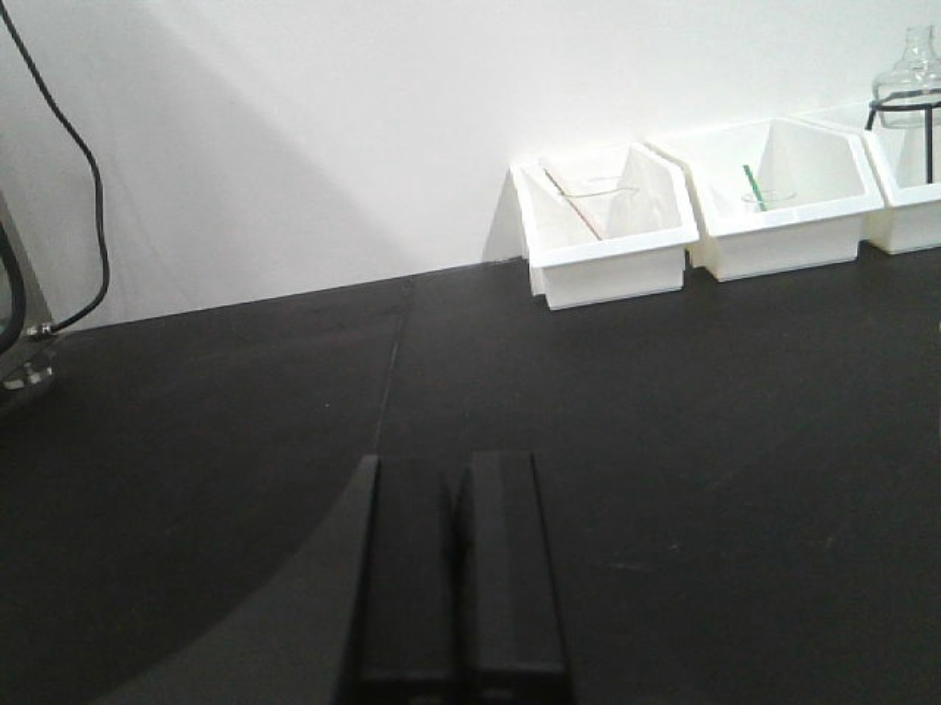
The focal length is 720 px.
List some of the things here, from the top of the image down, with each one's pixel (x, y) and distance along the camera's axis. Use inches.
1. clear glass bottle: [915, 80], 26.9 in
2. black metal stand: [888, 103], 27.1 in
3. white plastic bin: [777, 194], 32.2 in
4. white plastic bin: [910, 219], 25.8 in
5. white plastic bin: [618, 222], 32.6 in

